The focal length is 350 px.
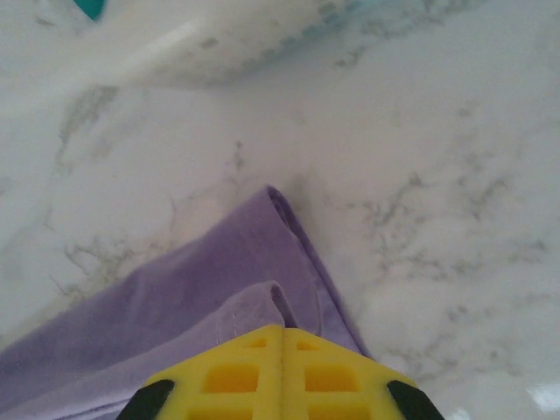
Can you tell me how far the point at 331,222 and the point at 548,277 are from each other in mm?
93

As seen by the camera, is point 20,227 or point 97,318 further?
point 20,227

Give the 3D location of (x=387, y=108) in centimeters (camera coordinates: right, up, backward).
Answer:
(5.1, 4.9, -16.2)

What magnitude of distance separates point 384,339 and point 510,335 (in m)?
0.05

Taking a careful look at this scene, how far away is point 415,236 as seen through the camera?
15.8cm

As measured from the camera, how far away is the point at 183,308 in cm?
19.8

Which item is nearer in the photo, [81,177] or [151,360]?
[151,360]

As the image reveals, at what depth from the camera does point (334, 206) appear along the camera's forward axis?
170mm

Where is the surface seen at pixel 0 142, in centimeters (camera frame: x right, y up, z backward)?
(-20.9, 5.3, -25.6)

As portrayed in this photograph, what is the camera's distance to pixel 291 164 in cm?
17.8

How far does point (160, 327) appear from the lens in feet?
0.67

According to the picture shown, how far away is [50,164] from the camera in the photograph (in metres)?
0.24

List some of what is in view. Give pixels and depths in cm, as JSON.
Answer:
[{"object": "cloth", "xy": [175, 324], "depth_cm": 20.0}]

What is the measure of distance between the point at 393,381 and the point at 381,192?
11.1cm

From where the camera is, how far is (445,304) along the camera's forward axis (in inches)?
6.03

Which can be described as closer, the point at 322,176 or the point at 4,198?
the point at 322,176

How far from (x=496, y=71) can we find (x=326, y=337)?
143 mm

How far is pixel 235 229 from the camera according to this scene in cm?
18.6
